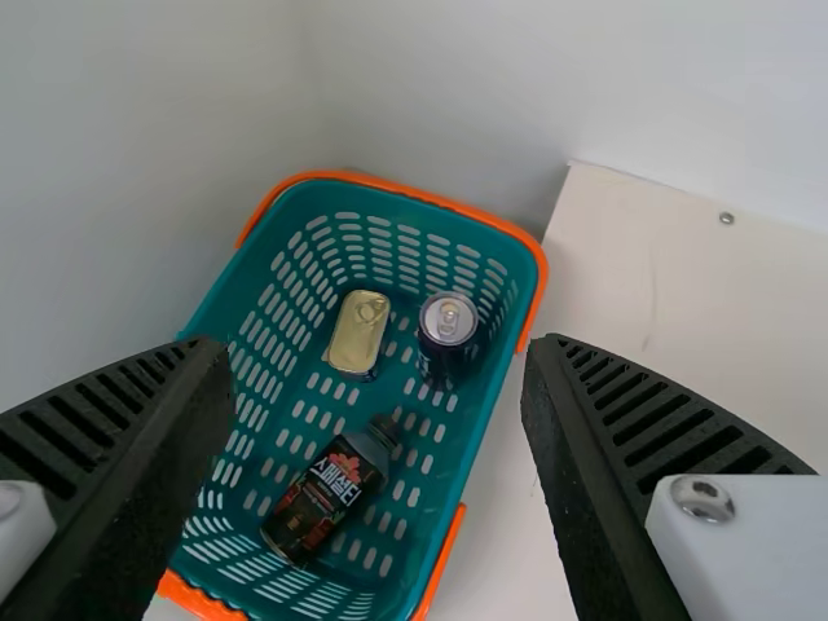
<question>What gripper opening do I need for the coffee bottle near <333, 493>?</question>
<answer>6.0 centimetres.</answer>
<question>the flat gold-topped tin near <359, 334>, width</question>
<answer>5.6 centimetres.</answer>
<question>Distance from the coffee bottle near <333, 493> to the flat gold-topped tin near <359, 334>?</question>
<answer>17.4 centimetres.</answer>
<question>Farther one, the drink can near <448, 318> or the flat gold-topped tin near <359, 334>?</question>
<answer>The flat gold-topped tin.</answer>
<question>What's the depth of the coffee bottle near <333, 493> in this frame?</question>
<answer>48.3 centimetres.</answer>
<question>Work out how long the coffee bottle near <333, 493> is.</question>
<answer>15.1 centimetres.</answer>
